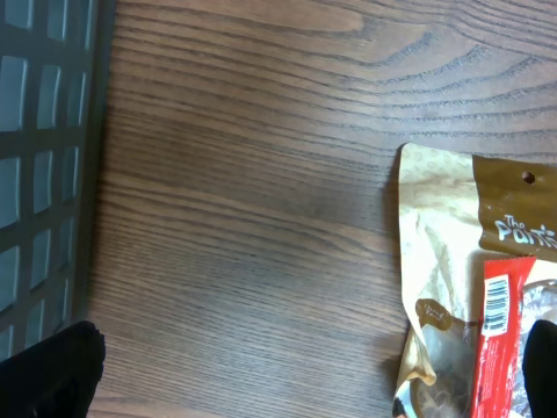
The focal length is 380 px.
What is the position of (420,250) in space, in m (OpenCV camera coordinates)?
(0.084, 0.024, 0.215)

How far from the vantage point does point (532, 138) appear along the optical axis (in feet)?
0.72

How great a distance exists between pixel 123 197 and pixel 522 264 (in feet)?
0.80

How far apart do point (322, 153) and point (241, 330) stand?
133 millimetres

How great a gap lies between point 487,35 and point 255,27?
5.37 inches

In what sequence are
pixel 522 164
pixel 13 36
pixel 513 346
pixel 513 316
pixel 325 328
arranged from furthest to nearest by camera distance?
1. pixel 325 328
2. pixel 522 164
3. pixel 513 316
4. pixel 13 36
5. pixel 513 346

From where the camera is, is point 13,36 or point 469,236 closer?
point 13,36

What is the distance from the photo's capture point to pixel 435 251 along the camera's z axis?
211mm

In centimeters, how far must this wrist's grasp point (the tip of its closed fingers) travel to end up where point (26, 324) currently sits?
15.3

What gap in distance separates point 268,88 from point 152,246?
0.13m

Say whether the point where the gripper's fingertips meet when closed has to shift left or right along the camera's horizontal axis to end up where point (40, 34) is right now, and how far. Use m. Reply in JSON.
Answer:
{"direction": "left", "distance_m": 0.099}

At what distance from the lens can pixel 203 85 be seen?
23.3 cm

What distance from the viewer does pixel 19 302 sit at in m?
0.17

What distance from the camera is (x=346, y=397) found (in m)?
0.27

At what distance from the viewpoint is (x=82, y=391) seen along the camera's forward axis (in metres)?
0.09

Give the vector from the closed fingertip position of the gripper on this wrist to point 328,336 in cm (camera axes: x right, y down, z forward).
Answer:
(2.9, 5.4, 16.4)

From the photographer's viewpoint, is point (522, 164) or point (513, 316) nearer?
point (513, 316)

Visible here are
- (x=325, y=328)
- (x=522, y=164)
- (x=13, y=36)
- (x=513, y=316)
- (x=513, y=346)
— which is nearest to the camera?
(x=513, y=346)

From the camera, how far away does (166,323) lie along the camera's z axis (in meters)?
0.27

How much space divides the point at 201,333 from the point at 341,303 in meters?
0.10

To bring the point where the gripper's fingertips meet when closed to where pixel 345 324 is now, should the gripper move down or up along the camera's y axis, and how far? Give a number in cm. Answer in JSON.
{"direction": "down", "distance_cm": 4.5}

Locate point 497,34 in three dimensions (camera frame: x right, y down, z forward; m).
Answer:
(0.128, -0.102, 0.211)

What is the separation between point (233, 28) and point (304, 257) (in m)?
0.15

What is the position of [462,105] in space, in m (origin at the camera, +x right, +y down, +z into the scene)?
(0.112, -0.063, 0.220)

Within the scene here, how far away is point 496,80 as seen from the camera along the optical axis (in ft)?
0.71

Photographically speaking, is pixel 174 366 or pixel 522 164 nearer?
pixel 522 164

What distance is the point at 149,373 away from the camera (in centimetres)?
27.9
